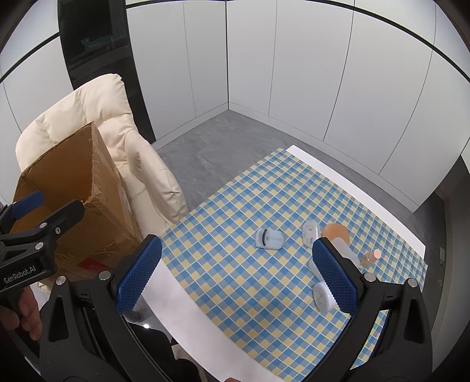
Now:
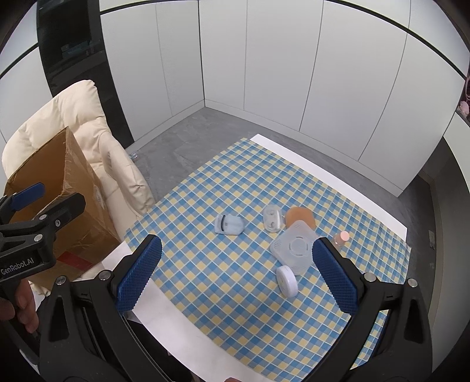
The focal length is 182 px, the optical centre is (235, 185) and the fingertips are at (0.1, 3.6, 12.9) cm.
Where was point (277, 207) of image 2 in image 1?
[315, 222]
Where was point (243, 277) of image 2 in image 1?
[281, 292]
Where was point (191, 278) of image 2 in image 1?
[230, 292]
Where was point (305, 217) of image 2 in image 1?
[341, 234]
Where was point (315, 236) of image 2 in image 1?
[349, 253]
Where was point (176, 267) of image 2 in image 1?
[214, 281]
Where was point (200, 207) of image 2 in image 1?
[239, 219]
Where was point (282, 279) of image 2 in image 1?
[321, 295]
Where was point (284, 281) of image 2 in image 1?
[322, 297]
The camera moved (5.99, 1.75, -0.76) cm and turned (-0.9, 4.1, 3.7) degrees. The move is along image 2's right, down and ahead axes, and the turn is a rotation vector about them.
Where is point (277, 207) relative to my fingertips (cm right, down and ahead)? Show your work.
In image 1: (315, 222)
Lens distortion: too large to triangulate
Estimated depth: about 36.5 cm
Right of the camera = (x - centre x) * depth / focal length = (277 - 235) * 36.5 / 182 = 8.4 cm
Down from the camera = (y - centre y) * depth / focal length = (207 - 185) * 36.5 / 182 = 4.4 cm
Offset = (right, down, depth) - fingertips = (8.4, 4.4, 36.5) - (0.1, 3.6, 12.9) = (8.3, 0.8, 23.6) cm
Between the fingers? no
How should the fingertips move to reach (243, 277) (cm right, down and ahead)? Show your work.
In image 1: (281, 292)
Lens distortion: too large to triangulate
Estimated depth: about 28.8 cm
Right of the camera: about 1.3 cm
Down from the camera: about 16.1 cm
Offset = (right, down, depth) - fingertips = (1.3, 16.1, 28.8) - (0.1, 3.6, 12.9) = (1.2, 12.5, 15.9) cm
Between the fingers? no
